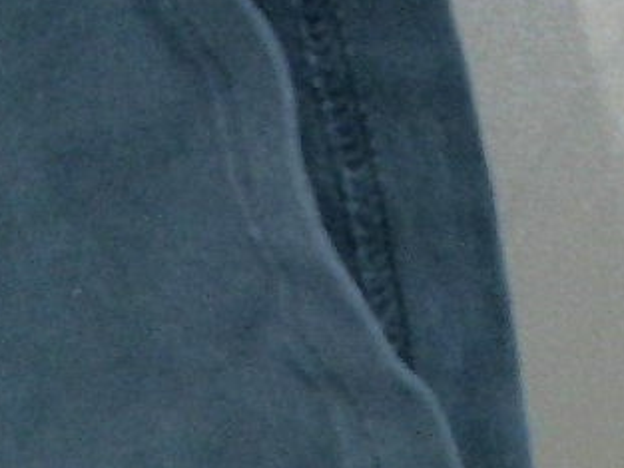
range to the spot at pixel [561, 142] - 5.4in
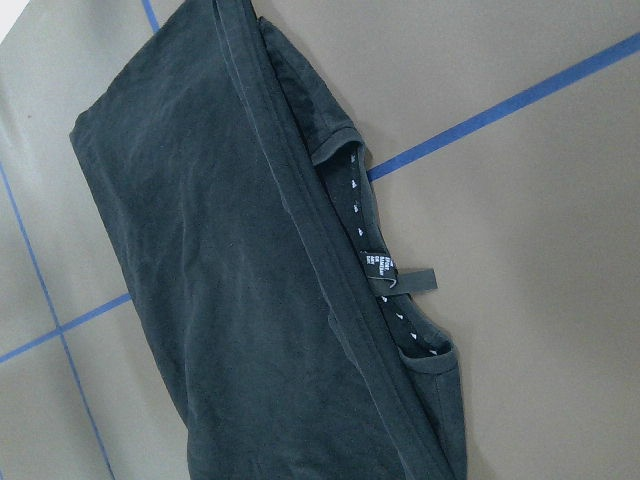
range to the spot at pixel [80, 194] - 23.7in
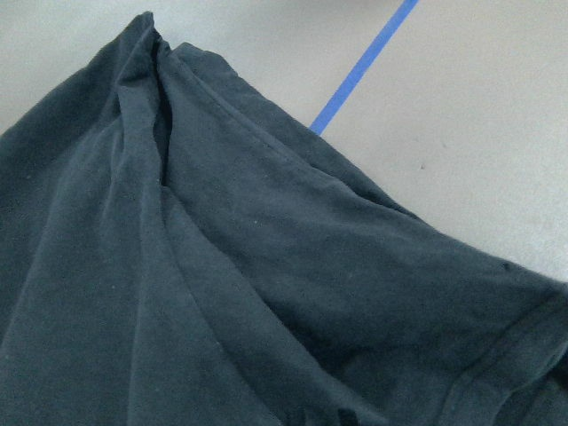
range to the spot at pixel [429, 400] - 7.2in
